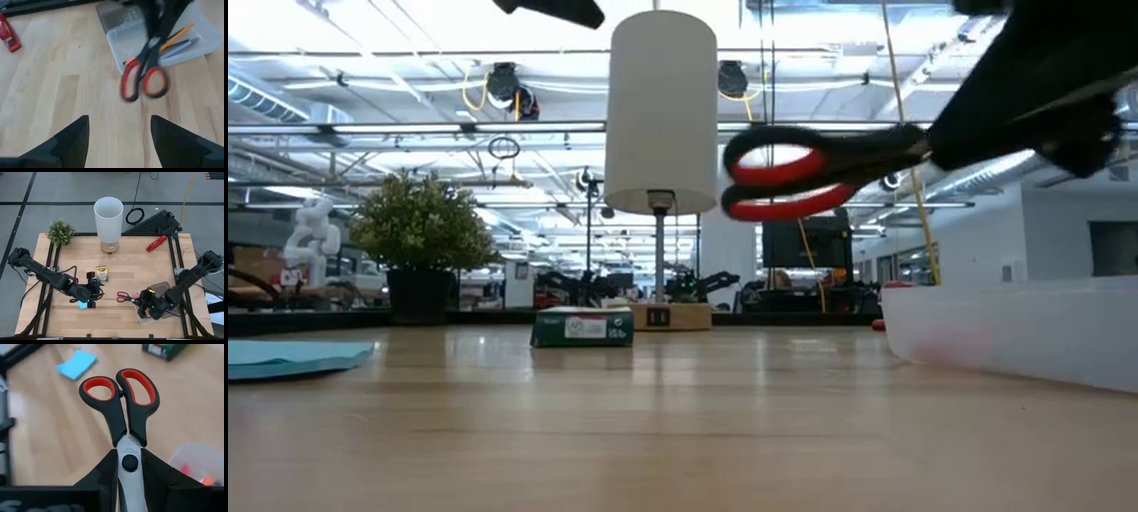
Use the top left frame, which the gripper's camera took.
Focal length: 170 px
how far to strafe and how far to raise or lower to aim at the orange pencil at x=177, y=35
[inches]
Right 6.0 in; up 2.0 in.
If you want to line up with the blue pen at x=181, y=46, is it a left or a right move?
Right.
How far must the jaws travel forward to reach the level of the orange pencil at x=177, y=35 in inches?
Approximately 11.9 in.
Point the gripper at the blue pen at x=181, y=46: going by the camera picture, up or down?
Up.
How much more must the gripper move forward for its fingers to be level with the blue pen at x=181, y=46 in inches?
Approximately 11.2 in.
